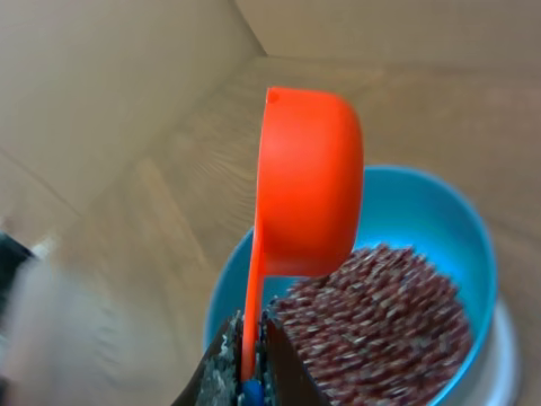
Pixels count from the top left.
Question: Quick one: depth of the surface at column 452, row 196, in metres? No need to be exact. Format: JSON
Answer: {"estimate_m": 0.19}

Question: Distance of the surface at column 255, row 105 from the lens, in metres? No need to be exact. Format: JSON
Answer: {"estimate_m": 0.72}

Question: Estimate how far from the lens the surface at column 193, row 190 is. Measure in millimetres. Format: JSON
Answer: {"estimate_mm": 627}

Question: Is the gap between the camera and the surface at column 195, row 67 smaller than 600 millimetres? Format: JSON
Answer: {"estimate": false}

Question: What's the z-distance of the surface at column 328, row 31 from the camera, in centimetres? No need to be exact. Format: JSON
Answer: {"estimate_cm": 58}

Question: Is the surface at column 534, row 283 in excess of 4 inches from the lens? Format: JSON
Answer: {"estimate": true}

